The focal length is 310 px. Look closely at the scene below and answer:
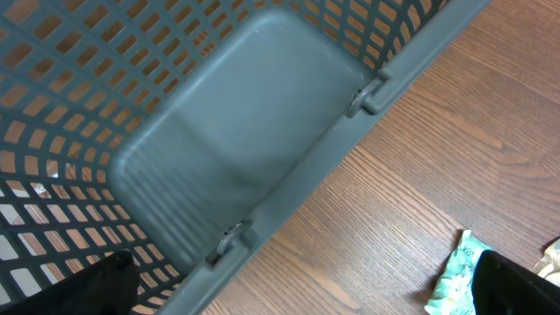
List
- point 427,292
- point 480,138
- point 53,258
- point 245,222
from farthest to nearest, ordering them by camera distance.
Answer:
point 480,138, point 427,292, point 53,258, point 245,222

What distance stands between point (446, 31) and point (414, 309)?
0.34 metres

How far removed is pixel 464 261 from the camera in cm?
36.3

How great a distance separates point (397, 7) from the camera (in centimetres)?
30.3

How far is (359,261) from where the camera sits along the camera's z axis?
1.293 feet

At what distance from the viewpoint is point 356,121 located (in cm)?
15.3

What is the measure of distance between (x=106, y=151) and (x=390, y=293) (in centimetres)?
41.6

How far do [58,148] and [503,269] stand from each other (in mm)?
427

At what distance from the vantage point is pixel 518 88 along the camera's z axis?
0.41 meters

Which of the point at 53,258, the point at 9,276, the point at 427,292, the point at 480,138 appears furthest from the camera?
the point at 480,138

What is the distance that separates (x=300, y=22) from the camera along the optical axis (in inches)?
17.62

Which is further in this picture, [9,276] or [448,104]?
[448,104]

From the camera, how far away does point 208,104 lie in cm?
45.0

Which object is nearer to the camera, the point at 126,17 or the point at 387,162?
the point at 126,17

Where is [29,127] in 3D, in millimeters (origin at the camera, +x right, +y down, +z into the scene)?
(-258, -31, 325)

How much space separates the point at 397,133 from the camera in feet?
1.39

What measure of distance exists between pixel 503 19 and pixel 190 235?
538 millimetres

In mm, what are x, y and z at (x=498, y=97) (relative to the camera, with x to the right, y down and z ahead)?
(300, -82, 413)

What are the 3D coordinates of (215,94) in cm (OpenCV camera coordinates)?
(-9.3, -9.0, 45.2)

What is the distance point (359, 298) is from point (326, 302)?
4.1 centimetres

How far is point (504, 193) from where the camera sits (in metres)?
0.38

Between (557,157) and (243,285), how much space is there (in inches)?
17.40

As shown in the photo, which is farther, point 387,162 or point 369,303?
point 387,162
